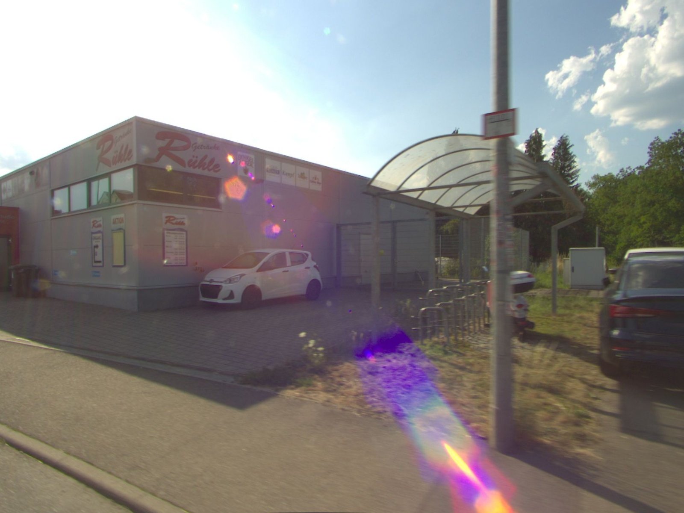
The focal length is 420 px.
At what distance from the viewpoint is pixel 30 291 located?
1347cm

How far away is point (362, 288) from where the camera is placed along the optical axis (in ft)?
52.4

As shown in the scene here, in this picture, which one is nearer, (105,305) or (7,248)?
(105,305)

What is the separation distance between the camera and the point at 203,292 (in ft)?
34.8

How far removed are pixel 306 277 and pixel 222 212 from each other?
313 centimetres

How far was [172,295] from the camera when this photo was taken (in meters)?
10.8

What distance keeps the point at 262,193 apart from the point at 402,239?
31.4 feet

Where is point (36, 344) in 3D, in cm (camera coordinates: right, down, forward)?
(-545, 151, 713)

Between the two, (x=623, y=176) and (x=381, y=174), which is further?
(x=623, y=176)

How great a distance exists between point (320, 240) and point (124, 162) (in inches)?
295

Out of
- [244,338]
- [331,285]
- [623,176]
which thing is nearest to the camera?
[244,338]

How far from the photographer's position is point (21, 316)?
32.6 feet

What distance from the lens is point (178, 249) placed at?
1110 cm

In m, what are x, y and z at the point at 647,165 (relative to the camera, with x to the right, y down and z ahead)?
(46.31, -13.23, 67.21)

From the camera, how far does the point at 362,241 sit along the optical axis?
60.5ft

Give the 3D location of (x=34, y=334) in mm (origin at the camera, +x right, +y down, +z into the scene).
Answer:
(-6247, 1532, 8115)

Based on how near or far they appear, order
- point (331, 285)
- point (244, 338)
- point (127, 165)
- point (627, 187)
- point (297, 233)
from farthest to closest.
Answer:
1. point (627, 187)
2. point (331, 285)
3. point (297, 233)
4. point (127, 165)
5. point (244, 338)

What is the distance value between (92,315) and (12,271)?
8854 mm

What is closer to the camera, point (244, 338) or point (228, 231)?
point (244, 338)

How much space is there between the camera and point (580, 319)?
30.8 feet

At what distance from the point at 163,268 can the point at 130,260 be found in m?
0.82

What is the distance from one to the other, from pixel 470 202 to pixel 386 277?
9.79 m

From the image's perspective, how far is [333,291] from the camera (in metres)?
15.1
